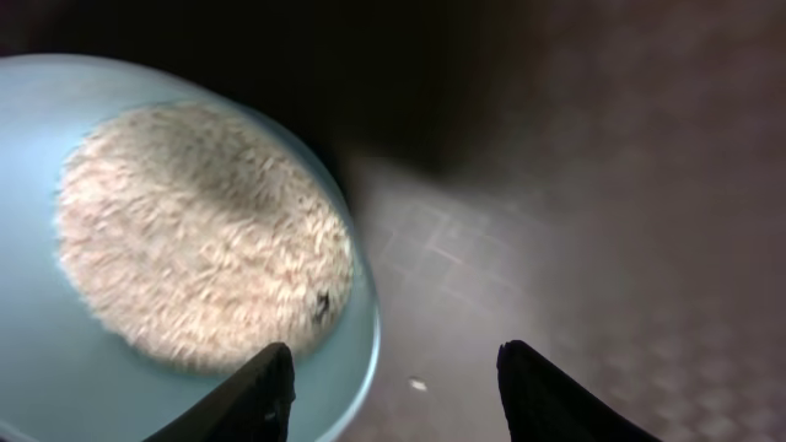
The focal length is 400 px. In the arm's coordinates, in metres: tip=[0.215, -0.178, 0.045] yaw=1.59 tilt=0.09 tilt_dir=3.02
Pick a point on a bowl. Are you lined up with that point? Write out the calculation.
Bowl: pixel (89, 392)
Spot straight below the gripper: (391, 264)
Error right in the picture ≈ -0.097 m
Error up in the picture ≈ -0.032 m
Picture right, in the arm's axes = (cos(yaw), sin(yaw)) = (cos(1.59), sin(1.59)) = (-0.019, 1.000)
Picture up, in the arm's axes = (-sin(yaw), cos(yaw)) = (-1.000, -0.019)
Move = error right × picture right + error up × picture up = -0.097 × (-0.019, 1.000) + (-0.032) × (-1.000, -0.019) = (0.034, -0.096) m
New position = tip + move = (0.215, -0.178) + (0.034, -0.096) = (0.249, -0.274) m
Distance to move = √(0.034² + (-0.096)²) = 0.102 m
Lined up (within 0.02 m)? 0.102 ≥ 0.02, so no
